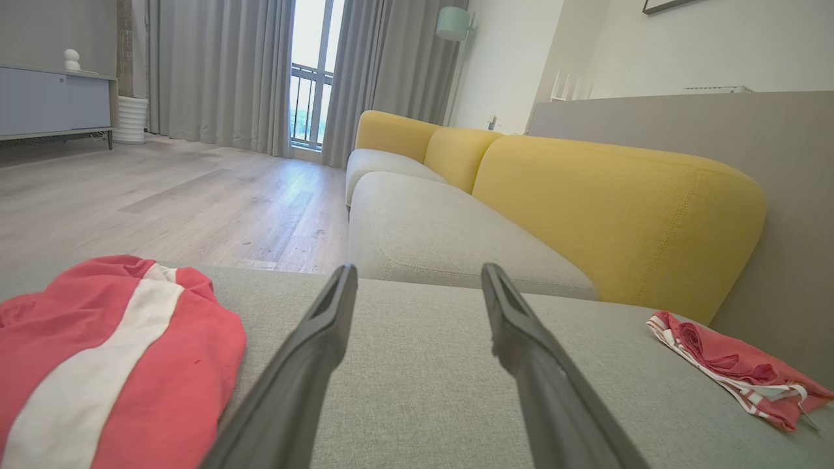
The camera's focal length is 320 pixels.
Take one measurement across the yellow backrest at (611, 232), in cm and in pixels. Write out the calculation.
Actual size ≈ 40.7 cm
Edges: (598, 292), (631, 148)
Size in pixels = sqrt((631 - 598)^2 + (292 - 148)^2) = 148 px
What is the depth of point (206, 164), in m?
2.375
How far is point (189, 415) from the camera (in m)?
0.167
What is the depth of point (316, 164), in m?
3.373
